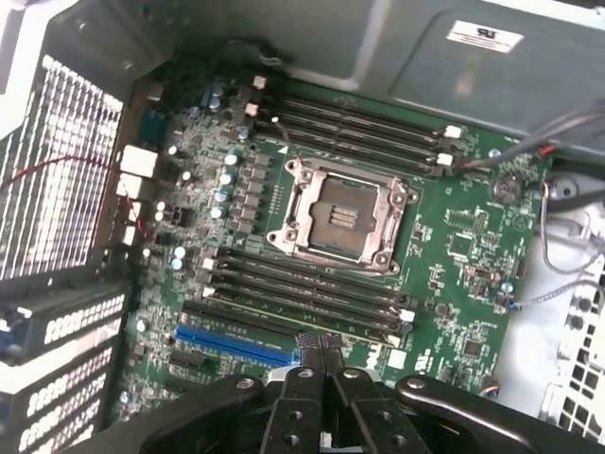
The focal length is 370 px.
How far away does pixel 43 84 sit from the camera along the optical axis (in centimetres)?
17.7

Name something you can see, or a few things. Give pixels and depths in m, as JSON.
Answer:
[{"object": "ram", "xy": [294, 317], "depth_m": 0.285}, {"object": "motherboard", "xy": [454, 256], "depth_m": 0.282}]

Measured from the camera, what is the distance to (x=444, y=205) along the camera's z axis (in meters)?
0.282

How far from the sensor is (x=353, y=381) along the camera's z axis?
10.7cm

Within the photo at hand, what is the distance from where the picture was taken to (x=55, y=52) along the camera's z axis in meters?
0.177

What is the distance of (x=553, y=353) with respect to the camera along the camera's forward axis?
0.949 ft

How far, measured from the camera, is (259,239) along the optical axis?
0.285 m

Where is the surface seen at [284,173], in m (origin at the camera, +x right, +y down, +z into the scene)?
(-0.013, -0.044, 0.283)

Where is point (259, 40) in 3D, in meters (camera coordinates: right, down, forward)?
(-0.028, -0.126, 0.244)

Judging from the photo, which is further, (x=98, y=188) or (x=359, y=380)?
(x=98, y=188)

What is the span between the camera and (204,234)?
28.4 centimetres

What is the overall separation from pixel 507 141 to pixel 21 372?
13.43 inches

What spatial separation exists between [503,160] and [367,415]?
0.202 meters

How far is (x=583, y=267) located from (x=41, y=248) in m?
0.362

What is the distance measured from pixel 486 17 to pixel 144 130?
0.229 m

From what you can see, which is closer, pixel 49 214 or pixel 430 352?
pixel 49 214

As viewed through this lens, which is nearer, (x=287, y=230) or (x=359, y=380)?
(x=359, y=380)

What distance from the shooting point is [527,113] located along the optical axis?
24.1 cm
